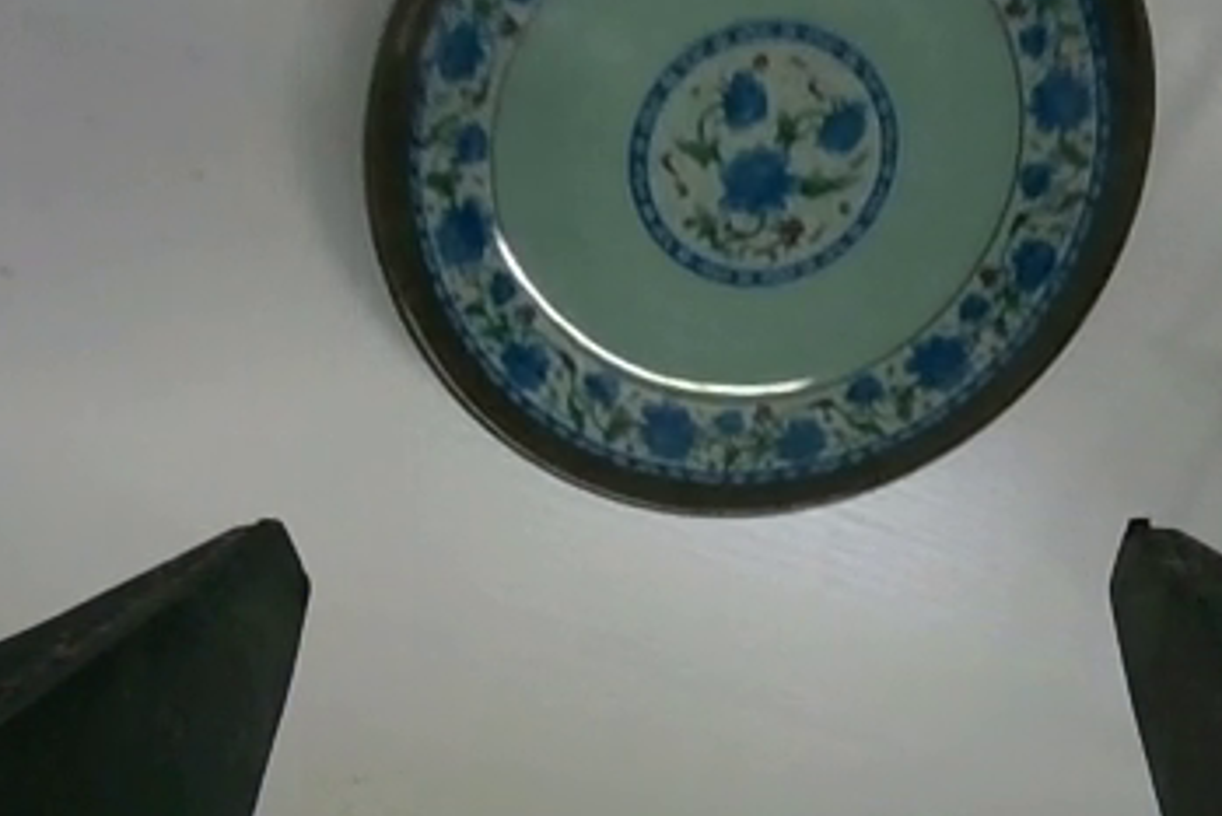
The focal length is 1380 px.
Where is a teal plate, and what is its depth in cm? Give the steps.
Location: (761, 106)
Endpoints: (369, 122), (1150, 122)
Size in pixels = 1150 - 369 = 781 px
True size ~ 14.9 cm
Depth = focal length * true size / size in pixels = 1380 * 14.9 / 781 = 26.3 cm
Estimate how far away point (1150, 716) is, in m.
0.13
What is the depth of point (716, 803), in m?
0.34
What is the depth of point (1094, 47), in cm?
26.5
